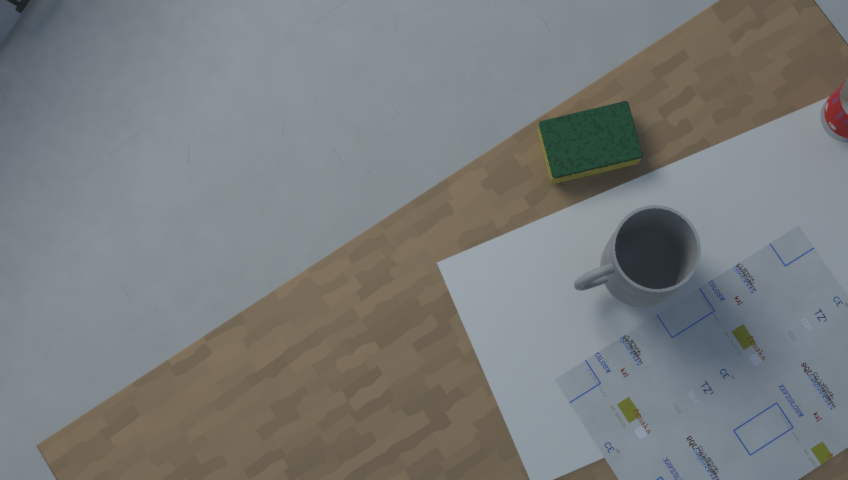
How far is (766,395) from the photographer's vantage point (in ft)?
4.110

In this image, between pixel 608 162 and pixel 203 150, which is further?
pixel 203 150

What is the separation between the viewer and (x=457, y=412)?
1.263 m

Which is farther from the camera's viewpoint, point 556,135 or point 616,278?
point 556,135

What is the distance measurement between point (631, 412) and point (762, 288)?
185mm

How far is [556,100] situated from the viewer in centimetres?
200.8

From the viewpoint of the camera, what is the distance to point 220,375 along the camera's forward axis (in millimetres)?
1279

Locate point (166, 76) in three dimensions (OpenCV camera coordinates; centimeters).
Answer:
(-42.0, -26.7, 204.0)

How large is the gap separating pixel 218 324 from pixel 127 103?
15.56 inches

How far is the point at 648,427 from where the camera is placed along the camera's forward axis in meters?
1.252

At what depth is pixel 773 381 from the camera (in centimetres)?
125.5

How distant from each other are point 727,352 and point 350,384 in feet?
1.255

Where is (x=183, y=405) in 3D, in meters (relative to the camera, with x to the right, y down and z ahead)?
(-0.245, 0.169, 1.275)

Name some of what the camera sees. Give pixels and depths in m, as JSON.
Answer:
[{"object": "sponge", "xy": [589, 142], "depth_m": 1.277}]

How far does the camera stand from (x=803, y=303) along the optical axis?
1268 mm

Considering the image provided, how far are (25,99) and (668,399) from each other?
1.254 meters

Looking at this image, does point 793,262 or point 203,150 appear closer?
point 793,262

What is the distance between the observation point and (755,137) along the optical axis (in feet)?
4.268
